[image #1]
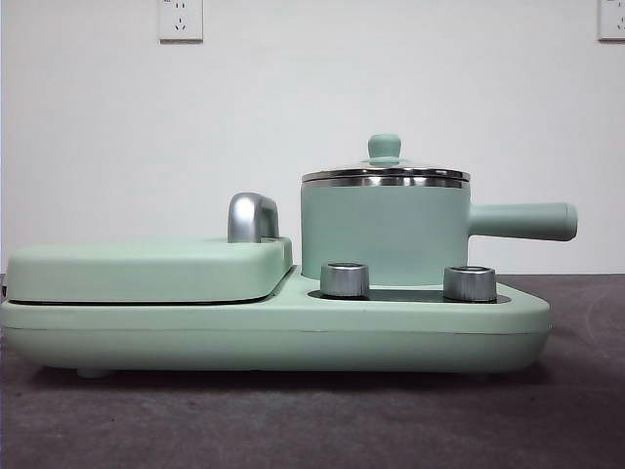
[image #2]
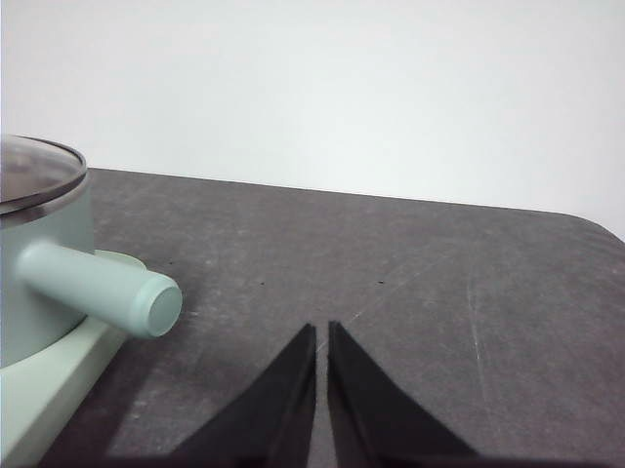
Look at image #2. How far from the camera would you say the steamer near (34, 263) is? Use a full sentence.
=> Relative to the camera, the steamer near (34, 263) sits at a depth of 0.224 m.
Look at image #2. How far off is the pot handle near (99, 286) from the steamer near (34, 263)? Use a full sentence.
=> A string stretched from the steamer near (34, 263) to the pot handle near (99, 286) would measure 0.045 m.
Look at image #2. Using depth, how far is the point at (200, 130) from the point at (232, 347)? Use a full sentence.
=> Measured in 3D, the distance from the point at (200, 130) to the point at (232, 347) is 0.452 m.
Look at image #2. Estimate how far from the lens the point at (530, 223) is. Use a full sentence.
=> The camera depth at the point at (530, 223) is 0.680 m.
